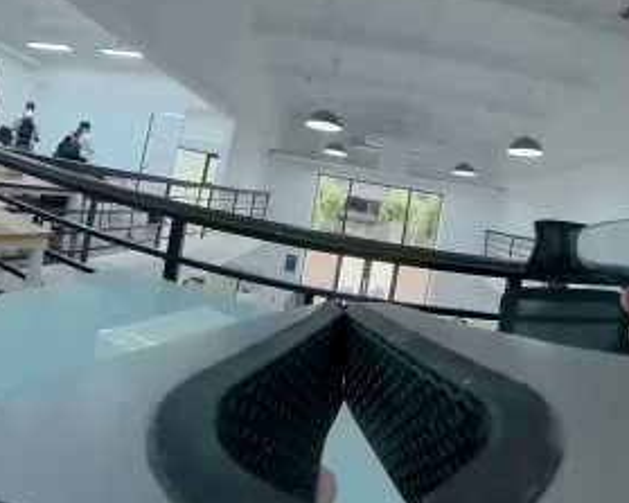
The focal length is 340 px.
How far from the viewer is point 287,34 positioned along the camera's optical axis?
4561 millimetres

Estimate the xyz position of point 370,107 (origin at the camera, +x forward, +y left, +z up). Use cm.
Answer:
(648.6, -116.0, 294.1)

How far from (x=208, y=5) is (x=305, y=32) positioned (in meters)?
1.64

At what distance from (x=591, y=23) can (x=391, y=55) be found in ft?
9.71

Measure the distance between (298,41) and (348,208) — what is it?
3.55 metres

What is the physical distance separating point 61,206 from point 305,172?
5027mm

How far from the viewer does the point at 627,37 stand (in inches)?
106.74

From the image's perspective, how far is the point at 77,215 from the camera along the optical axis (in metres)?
2.99

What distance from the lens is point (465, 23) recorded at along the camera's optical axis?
3493 mm

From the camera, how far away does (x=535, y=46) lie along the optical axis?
139.90 inches

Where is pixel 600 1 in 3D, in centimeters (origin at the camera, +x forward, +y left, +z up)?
(236.3, -330.9, 259.9)

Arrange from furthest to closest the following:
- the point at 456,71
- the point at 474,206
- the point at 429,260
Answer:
1. the point at 474,206
2. the point at 456,71
3. the point at 429,260

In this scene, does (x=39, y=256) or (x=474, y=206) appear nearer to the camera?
(x=39, y=256)

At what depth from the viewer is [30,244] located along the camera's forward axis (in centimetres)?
128.7

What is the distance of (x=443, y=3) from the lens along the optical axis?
3.20 metres

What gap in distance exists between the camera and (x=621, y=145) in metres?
3.80

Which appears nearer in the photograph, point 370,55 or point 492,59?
point 492,59

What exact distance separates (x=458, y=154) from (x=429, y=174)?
0.83 meters

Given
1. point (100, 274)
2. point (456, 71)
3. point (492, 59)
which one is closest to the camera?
point (100, 274)

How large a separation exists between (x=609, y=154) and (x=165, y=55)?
6365mm

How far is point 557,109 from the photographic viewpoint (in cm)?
503.4

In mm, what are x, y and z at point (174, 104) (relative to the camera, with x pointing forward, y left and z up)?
(4836, 2264, 2193)

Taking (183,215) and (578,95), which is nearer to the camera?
(183,215)
